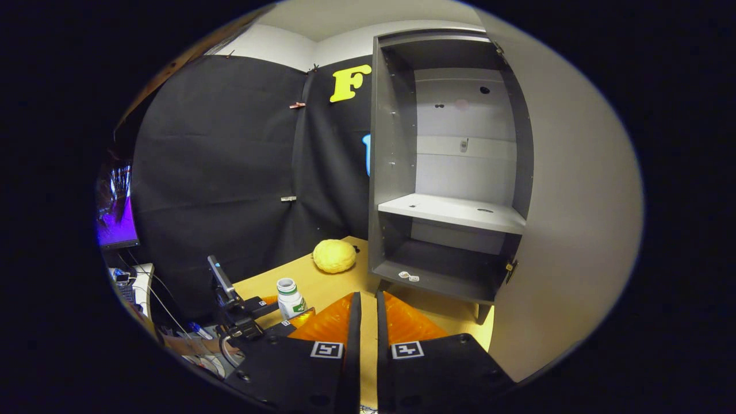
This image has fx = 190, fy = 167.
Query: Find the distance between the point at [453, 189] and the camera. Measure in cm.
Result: 53.2 centimeters.
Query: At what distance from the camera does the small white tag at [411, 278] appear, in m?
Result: 0.447 meters.
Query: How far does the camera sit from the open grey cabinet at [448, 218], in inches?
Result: 13.1 inches.
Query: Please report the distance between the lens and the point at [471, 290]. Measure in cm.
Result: 37.0 centimeters.
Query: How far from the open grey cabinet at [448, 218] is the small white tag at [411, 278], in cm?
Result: 21.9 centimeters.
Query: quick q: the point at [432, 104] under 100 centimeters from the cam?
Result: Yes.
